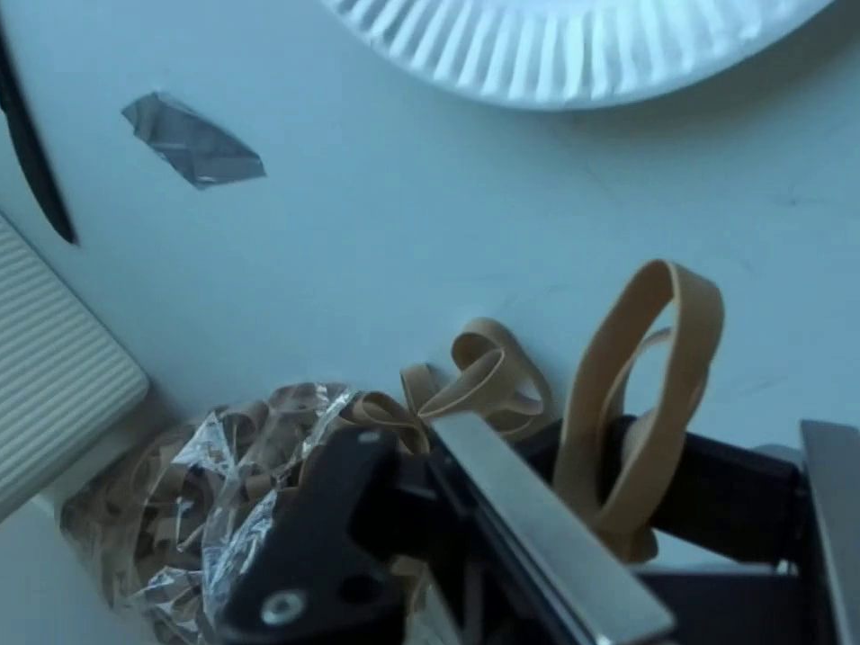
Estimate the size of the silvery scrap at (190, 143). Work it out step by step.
Actual size ≈ 6.2 cm
Endpoints: (133, 100), (240, 181)
Size in pixels = √((240 - 133)² + (181 - 100)²) = 134 px
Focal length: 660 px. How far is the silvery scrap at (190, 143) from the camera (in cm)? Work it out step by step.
Distance = focal length × actual size / size in pixels = 660 × 6.2 / 134 = 30.5 cm
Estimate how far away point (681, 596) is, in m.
0.082
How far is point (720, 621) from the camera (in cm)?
8.3
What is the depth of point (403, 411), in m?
0.321
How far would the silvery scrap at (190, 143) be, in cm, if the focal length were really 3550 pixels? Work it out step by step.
Distance = focal length × actual size / size in pixels = 3550 × 6.2 / 134 = 164.3 cm
